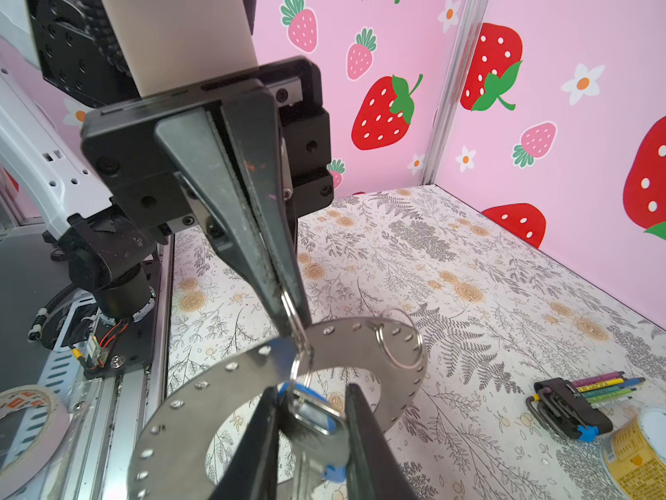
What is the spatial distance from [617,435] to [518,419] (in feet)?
0.27

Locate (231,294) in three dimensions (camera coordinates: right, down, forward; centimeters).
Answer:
(-16.3, 6.5, 43.8)

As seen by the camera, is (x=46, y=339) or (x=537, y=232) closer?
(x=46, y=339)

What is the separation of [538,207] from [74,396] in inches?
33.12

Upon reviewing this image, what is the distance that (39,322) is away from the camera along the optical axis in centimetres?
34.7

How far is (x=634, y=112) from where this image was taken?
0.49 m

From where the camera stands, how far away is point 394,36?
64.5 cm

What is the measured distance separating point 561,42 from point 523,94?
9.5 centimetres

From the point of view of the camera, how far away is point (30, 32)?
167mm

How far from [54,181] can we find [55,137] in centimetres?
4.9

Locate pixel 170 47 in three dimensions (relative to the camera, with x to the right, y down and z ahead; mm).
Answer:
(-63, -74, 103)

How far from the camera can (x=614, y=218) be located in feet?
1.74

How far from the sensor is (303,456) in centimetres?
8.9

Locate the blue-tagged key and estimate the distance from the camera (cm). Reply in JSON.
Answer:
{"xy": [314, 415], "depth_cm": 8.4}

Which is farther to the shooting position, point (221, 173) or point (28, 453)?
point (28, 453)

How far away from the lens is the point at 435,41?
2.268ft

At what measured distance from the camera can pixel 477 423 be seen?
0.33 metres

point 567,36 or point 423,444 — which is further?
point 567,36

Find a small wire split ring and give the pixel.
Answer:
(294, 314)
